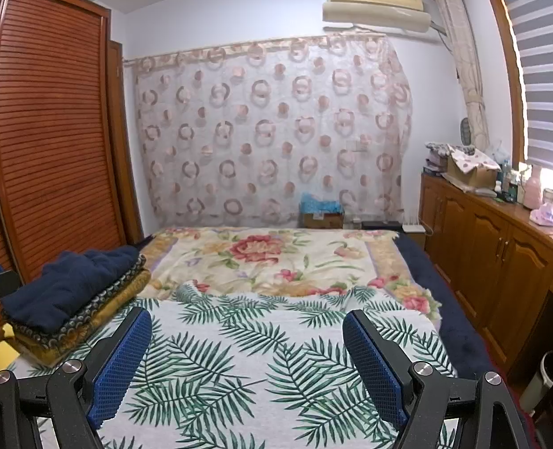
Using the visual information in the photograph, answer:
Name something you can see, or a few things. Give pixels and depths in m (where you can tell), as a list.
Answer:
- bin [543, 381]
- floral blanket [276, 256]: 1.232 m

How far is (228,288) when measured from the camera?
964 millimetres

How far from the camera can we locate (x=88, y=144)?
997mm

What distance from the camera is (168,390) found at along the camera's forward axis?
0.27 meters

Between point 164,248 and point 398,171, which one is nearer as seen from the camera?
point 164,248

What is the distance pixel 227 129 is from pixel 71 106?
124.4 cm

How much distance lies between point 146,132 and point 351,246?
181.1 centimetres

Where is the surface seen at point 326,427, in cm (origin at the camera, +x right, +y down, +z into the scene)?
(6.0, 21.2, 22.8)

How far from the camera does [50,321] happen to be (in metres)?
0.27

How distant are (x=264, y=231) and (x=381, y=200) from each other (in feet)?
3.44

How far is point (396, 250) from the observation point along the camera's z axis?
4.011 feet

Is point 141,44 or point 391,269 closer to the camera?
point 391,269

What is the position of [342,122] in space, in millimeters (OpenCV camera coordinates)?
(497, -749, 1898)

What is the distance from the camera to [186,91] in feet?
6.17

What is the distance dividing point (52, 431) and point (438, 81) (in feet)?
8.54

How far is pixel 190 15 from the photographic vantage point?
1.68 metres

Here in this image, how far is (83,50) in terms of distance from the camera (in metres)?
0.84

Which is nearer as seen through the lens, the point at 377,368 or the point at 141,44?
the point at 377,368
